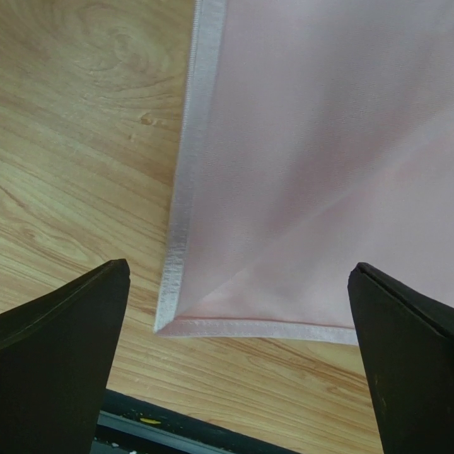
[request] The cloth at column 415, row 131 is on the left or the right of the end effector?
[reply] Right
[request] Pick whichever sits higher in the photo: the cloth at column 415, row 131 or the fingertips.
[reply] The cloth at column 415, row 131
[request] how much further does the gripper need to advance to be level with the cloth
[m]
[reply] 0.055m
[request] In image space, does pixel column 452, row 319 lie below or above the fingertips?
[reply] Below
